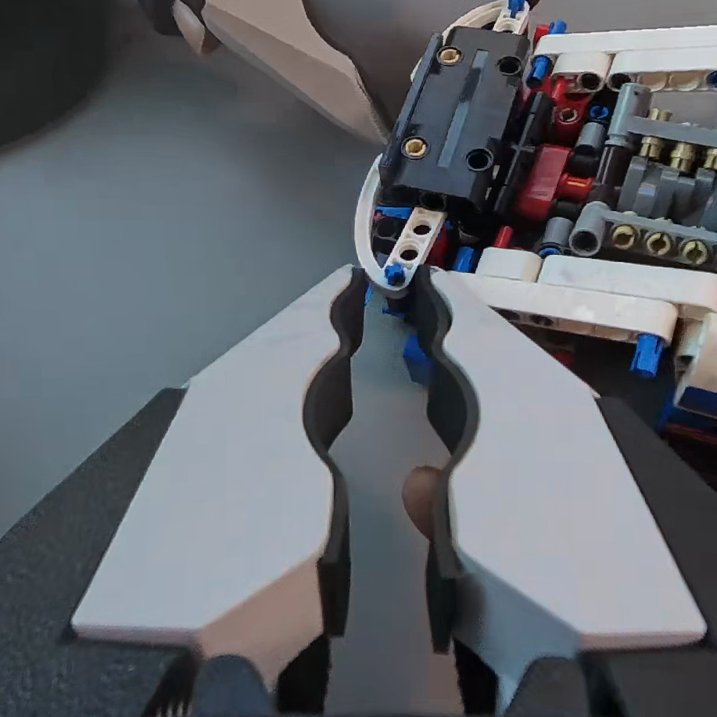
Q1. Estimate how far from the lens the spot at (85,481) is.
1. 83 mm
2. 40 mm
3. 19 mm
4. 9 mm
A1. 1

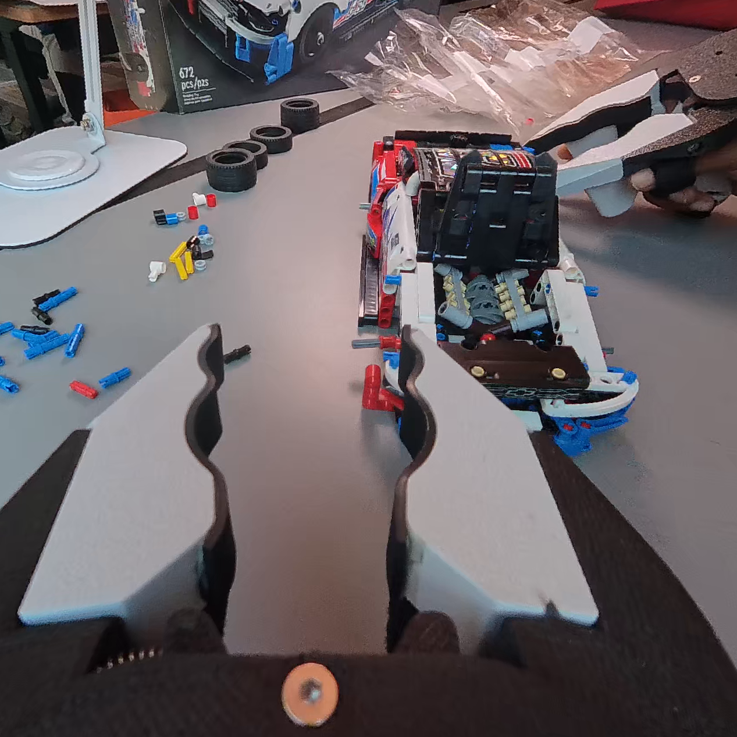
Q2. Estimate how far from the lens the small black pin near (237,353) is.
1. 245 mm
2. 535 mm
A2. 1

